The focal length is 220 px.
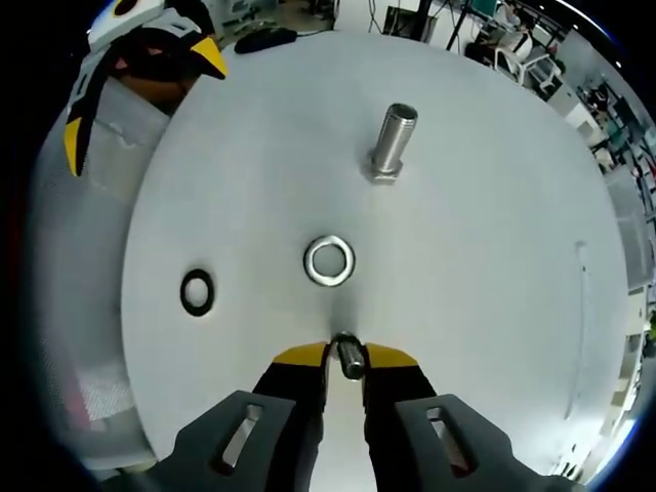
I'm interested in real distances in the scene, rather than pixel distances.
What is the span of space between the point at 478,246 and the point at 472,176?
7.2cm

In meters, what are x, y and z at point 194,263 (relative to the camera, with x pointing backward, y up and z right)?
(-0.144, -0.011, -0.111)

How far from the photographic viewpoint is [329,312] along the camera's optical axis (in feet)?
0.458

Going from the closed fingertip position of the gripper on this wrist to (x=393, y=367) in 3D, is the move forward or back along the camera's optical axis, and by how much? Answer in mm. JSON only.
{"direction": "back", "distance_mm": 46}

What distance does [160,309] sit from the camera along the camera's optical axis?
0.438 feet

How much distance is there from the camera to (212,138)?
0.176 metres

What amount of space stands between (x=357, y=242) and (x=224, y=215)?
0.105 metres

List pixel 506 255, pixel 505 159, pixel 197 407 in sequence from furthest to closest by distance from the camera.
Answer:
pixel 505 159
pixel 506 255
pixel 197 407

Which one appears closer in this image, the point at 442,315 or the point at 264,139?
the point at 442,315

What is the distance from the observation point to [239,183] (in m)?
0.162

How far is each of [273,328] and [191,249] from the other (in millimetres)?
92

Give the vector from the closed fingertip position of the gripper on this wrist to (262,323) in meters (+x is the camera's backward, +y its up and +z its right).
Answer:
(-0.011, 0.012, -0.053)

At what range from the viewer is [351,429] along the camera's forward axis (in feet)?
0.384

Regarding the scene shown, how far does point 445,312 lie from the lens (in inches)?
5.57

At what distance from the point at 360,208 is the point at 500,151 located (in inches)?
8.21

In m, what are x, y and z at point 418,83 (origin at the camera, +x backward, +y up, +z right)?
(-0.212, 0.224, 0.112)

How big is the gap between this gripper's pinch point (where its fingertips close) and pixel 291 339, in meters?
0.034

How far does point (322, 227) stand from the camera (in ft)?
0.507

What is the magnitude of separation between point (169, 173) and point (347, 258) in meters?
0.199

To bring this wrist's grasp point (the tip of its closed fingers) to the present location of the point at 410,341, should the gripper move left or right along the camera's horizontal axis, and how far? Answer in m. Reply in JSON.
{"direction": "right", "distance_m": 0.048}

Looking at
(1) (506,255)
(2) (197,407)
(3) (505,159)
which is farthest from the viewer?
(3) (505,159)

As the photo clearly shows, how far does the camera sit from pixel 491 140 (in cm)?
19.3

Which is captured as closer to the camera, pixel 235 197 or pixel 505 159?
pixel 235 197

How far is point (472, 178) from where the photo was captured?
0.173 meters

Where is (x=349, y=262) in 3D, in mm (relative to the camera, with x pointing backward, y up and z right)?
(-147, -8, 9)

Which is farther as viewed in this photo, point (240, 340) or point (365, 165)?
point (365, 165)

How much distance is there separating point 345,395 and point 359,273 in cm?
8.7
